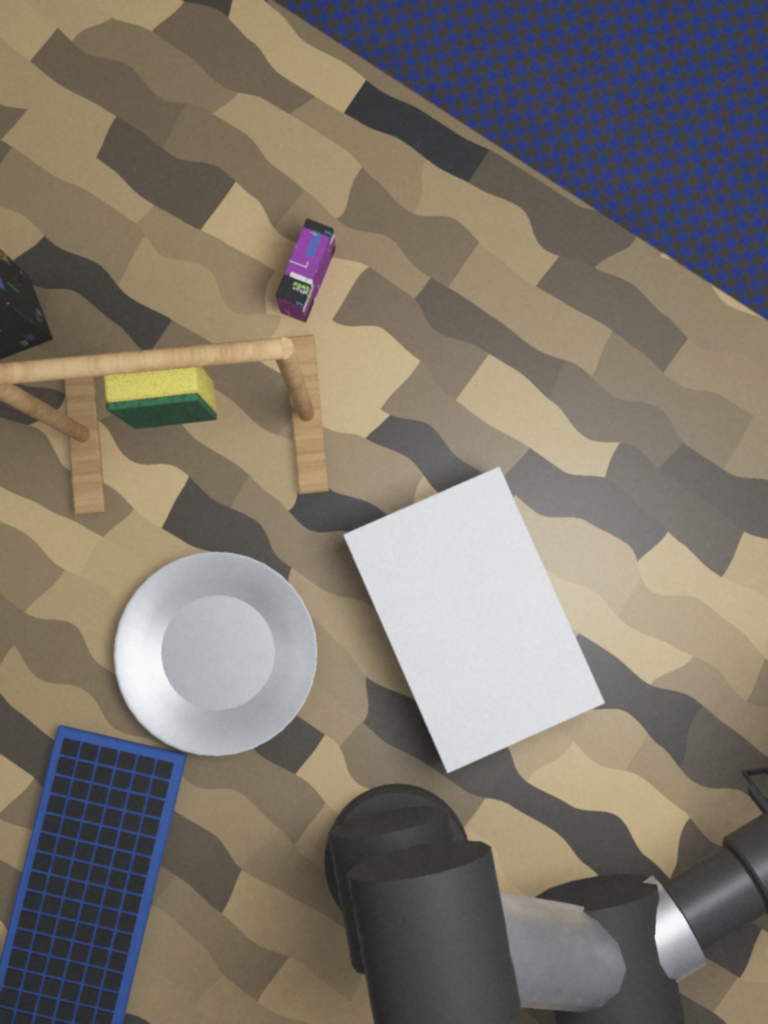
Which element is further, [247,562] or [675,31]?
[675,31]

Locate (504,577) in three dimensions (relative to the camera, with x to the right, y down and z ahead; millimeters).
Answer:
(113, 62, 1163)

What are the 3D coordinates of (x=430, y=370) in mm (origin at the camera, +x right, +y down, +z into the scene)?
(47, -145, 1262)

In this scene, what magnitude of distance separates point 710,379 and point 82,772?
0.744 m

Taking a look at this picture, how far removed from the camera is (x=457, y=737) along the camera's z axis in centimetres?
115.2

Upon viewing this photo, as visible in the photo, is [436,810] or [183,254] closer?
[436,810]

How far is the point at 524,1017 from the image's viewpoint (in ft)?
4.004

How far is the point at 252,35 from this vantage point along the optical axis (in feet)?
4.213

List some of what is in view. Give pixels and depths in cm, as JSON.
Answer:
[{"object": "sponge", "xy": [161, 397], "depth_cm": 92.1}, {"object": "box", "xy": [473, 619], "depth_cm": 116.0}]

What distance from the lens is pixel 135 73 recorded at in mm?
1280

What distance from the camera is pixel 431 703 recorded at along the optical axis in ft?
3.786

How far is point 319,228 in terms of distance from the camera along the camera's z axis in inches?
47.08

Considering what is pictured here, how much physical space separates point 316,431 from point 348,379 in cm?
6.5

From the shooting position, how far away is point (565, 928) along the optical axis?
97.1cm

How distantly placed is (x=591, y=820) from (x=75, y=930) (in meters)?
0.519

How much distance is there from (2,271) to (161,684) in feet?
1.392

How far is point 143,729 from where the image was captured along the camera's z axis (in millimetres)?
1235

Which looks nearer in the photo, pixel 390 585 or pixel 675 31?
pixel 390 585
